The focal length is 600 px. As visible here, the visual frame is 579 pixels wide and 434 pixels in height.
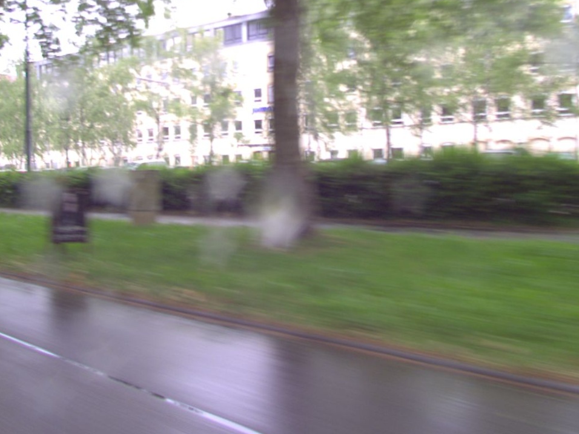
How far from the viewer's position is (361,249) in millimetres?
10032

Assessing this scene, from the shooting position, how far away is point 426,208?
14178mm

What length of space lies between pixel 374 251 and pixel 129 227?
24.7 ft

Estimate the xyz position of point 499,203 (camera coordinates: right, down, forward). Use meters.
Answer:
(4.40, -0.30, 13.35)

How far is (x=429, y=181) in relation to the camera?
1410 cm

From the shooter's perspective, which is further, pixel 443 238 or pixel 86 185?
pixel 86 185

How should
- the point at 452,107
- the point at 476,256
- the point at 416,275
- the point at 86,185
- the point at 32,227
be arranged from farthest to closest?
the point at 452,107, the point at 86,185, the point at 32,227, the point at 476,256, the point at 416,275

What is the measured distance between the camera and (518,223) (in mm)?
13220

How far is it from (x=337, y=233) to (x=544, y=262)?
3817 millimetres

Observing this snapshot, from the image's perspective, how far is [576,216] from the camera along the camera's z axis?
41.9ft

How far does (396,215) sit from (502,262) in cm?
618

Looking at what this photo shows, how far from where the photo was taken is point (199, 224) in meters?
16.2

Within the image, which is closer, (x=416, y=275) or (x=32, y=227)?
(x=416, y=275)

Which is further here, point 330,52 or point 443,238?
point 330,52

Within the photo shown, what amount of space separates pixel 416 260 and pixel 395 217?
5690 mm

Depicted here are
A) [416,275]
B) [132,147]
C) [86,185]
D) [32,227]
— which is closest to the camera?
[416,275]

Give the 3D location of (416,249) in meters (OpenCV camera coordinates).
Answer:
(1.89, 0.47, 9.50)

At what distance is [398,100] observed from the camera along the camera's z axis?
109 ft

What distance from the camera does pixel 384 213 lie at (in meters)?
14.8

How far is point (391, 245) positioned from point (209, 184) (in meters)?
8.91

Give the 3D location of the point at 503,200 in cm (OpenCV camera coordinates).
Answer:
(460, -38, 1374)

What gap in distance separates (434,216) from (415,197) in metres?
0.69

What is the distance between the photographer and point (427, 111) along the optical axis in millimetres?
32047
